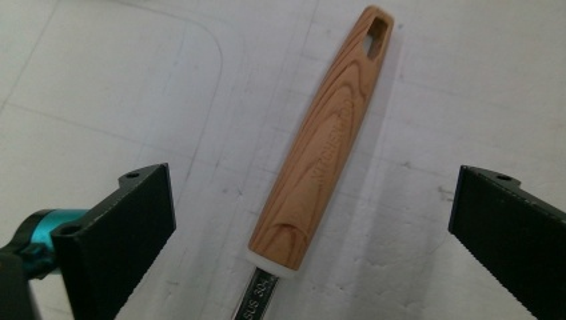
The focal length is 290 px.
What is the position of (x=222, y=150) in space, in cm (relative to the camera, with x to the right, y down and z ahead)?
(-2.7, -0.5, 13.0)

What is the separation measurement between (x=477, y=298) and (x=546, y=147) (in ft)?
0.233

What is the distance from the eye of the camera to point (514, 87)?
5.10 inches

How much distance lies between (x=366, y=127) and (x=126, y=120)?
111 millimetres

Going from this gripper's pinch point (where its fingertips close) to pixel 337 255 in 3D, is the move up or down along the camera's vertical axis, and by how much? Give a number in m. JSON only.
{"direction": "down", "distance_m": 0.031}

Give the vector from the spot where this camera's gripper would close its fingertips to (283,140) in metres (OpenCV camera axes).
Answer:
(-0.009, -0.016, 0.016)

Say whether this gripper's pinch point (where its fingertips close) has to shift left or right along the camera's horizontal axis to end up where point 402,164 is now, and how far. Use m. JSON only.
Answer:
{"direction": "right", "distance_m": 0.042}

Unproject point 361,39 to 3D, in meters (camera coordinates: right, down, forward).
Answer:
(0.033, -0.051, 0.122)

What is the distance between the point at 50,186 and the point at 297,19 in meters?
0.139

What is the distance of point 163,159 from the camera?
0.130m

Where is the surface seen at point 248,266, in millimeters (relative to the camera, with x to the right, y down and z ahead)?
(-14, 44, 119)

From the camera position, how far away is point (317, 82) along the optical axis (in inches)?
5.29

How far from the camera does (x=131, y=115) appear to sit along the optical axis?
0.135 metres

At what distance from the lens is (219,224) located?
0.403 feet

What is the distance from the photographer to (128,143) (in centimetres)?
13.3

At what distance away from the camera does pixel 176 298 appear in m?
0.118

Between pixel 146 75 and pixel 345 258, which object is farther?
pixel 146 75

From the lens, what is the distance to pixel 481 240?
0.267 feet

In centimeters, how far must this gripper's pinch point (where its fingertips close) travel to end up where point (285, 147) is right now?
2.2

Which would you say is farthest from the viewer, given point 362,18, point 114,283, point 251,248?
point 362,18

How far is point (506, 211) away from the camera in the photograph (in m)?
0.072

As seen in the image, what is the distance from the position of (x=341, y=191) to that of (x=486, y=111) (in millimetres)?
75

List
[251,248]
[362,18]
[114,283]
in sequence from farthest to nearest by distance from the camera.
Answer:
[362,18]
[251,248]
[114,283]

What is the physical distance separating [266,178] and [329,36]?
0.245 ft

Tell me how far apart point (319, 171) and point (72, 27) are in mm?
147

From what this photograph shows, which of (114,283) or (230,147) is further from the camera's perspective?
(230,147)

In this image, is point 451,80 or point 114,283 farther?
point 451,80
